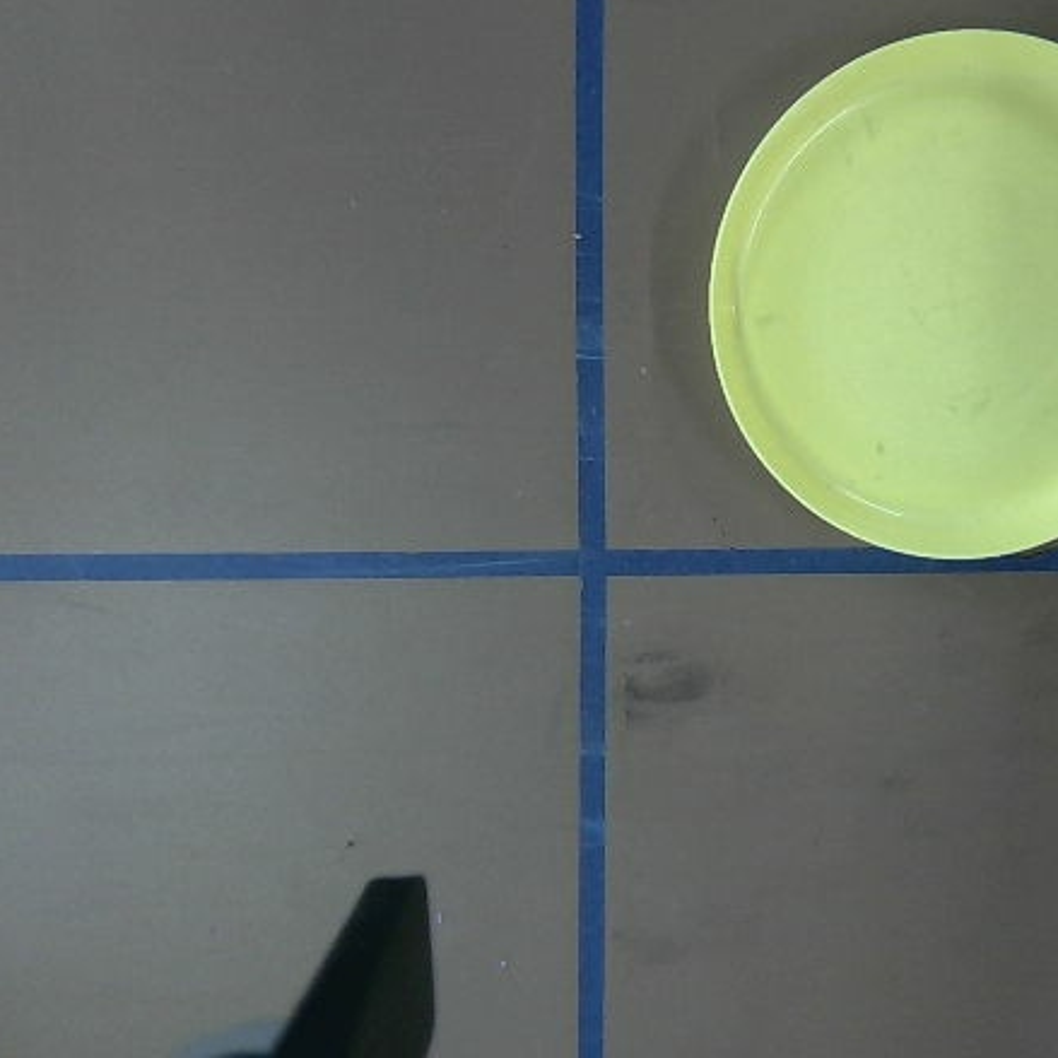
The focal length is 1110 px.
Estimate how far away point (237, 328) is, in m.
0.399
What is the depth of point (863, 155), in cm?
40.0
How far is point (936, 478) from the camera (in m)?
0.419
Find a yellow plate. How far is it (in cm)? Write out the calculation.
Position in the image: (965, 275)
Edges: (966, 32), (966, 557)
Size in pixels = 557 - 32 = 525 px
Actual size: about 18.6 cm
Distance from the camera = focal length * actual size / size in pixels = 1110 * 18.6 / 525 = 39.3 cm
